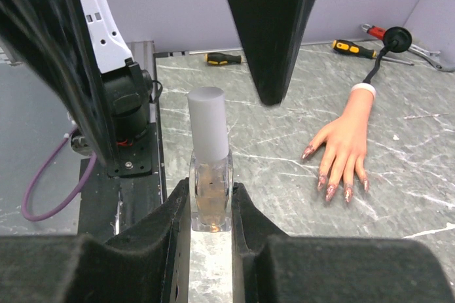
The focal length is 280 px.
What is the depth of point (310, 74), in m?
0.646
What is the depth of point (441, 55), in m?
0.707
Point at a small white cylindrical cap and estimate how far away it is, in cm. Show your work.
Position in the image: (205, 97)
Edge pixels: (205, 87), (213, 161)
Apparent span = √((213 − 205)² + (161 − 87)²) = 74 px
Physical span ≈ 3.2 cm
Distance = focal length × physical span / apparent span = 280 × 3.2 / 74 = 12.1 cm
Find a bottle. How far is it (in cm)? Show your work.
Position in the image: (211, 166)
Edge pixels: (191, 159), (231, 159)
Apparent span = 231 − 191 = 40 px
Physical span ≈ 1.8 cm
Distance = focal length × physical span / apparent span = 280 × 1.8 / 40 = 12.6 cm
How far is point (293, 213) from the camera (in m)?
0.431
